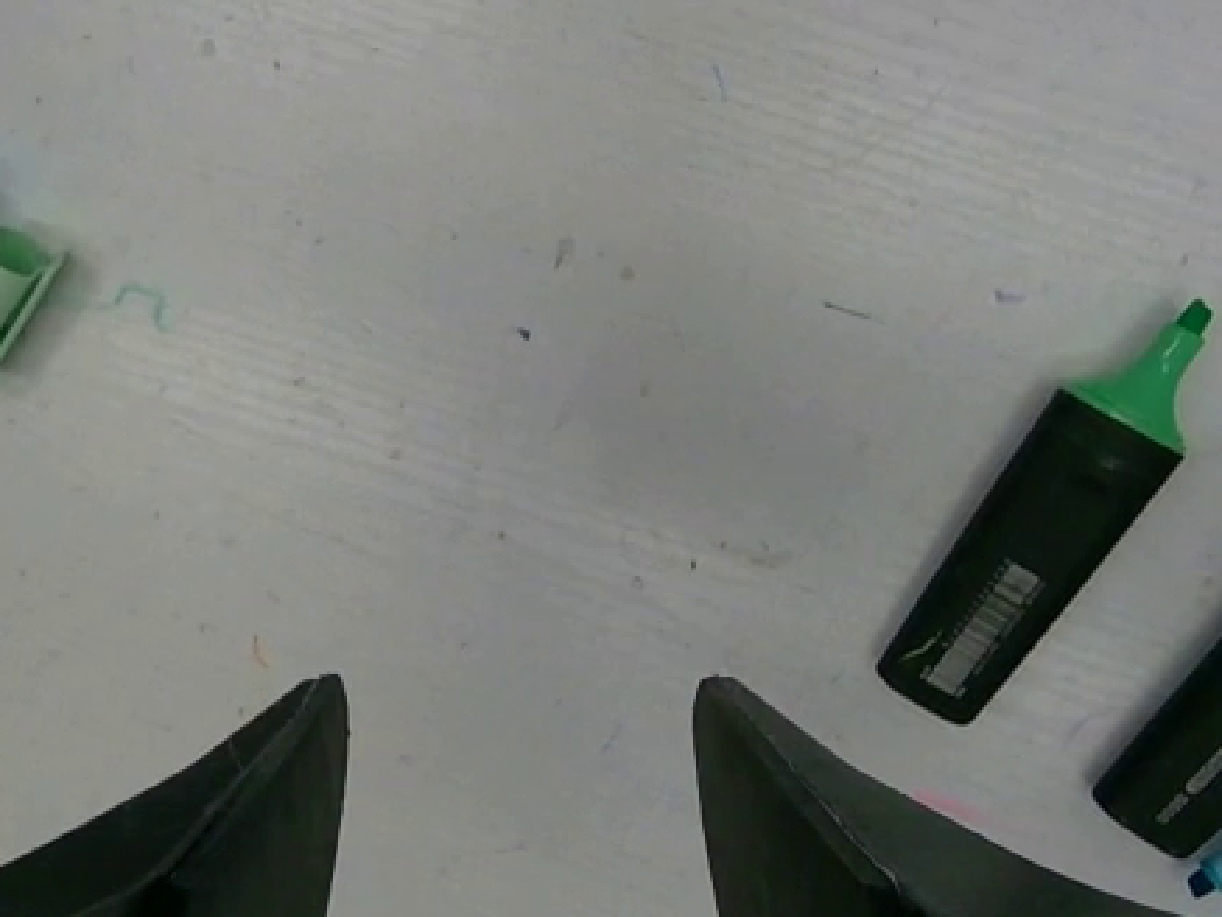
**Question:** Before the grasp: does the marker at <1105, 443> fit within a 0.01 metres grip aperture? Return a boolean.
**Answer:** false

